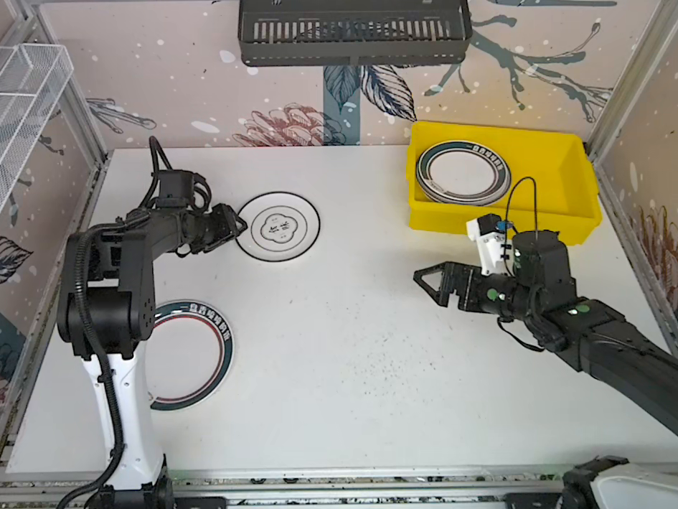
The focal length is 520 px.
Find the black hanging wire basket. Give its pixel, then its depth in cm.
(295, 29), 110.4 cm
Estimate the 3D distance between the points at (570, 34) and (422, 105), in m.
0.337
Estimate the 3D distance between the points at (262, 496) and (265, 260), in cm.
41.1
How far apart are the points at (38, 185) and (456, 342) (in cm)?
86.5
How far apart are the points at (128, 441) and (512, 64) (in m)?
1.007
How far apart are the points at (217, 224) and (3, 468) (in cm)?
50.5
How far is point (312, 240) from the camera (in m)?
1.065
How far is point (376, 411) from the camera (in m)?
0.858
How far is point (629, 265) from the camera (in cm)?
104.7
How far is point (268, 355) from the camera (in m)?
0.914
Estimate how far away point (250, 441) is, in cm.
82.8
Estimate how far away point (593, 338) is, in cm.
58.5
